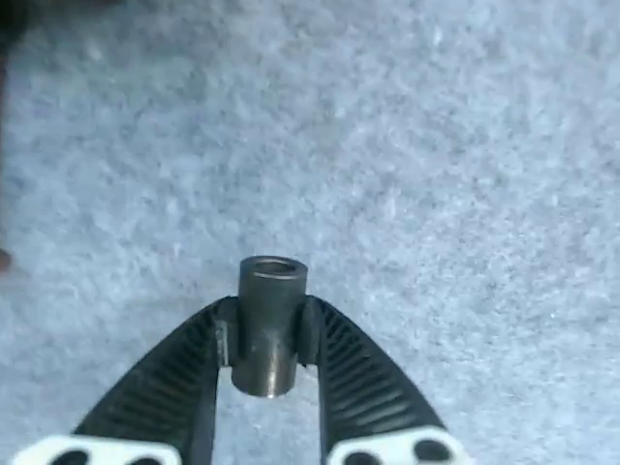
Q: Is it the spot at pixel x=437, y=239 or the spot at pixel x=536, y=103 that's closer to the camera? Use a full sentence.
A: Of the two, the spot at pixel x=437, y=239 and the spot at pixel x=536, y=103, the one nearest the camera is the spot at pixel x=536, y=103.
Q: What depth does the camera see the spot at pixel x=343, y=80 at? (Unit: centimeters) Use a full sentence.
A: Measured from the camera, the spot at pixel x=343, y=80 is 11.7 cm away.
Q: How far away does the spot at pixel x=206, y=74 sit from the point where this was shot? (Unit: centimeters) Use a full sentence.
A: The camera is separated from the spot at pixel x=206, y=74 by 12.0 cm.
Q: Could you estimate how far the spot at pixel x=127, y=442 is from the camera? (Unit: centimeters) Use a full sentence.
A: Along the camera's viewing axis, the spot at pixel x=127, y=442 is 7.5 cm out.
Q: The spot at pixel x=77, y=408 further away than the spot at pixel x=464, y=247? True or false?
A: true
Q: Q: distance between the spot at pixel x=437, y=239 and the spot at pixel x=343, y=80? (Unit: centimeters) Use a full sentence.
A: Going straight from the spot at pixel x=437, y=239 to the spot at pixel x=343, y=80 covers 5.7 cm.
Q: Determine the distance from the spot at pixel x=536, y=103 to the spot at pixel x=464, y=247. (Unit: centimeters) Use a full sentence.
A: A string stretched from the spot at pixel x=536, y=103 to the spot at pixel x=464, y=247 would measure 4.7 cm.
